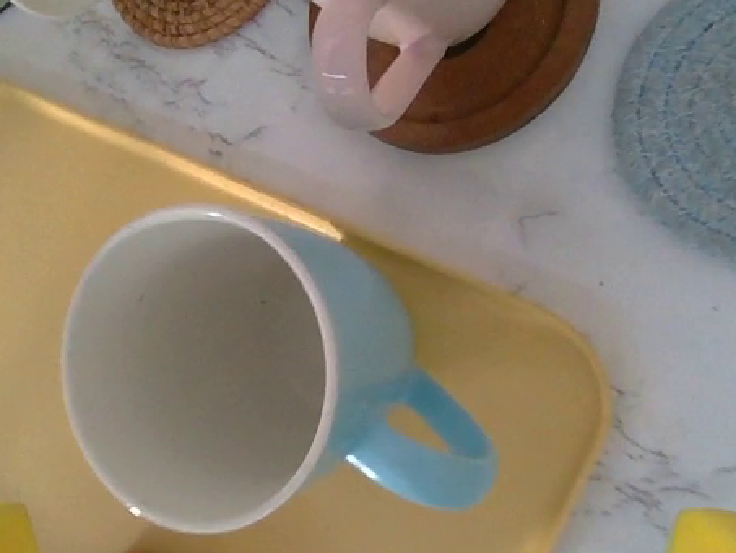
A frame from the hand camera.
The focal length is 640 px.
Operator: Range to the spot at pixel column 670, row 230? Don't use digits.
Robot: twenty-two centimetres
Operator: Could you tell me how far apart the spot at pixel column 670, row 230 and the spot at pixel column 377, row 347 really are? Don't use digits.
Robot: twelve centimetres
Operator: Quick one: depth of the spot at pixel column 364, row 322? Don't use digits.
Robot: sixteen centimetres
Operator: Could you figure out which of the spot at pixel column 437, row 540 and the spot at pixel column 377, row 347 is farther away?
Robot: the spot at pixel column 437, row 540
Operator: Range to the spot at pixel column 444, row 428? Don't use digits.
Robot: twenty centimetres
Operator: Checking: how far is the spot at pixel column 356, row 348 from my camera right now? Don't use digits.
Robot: fifteen centimetres
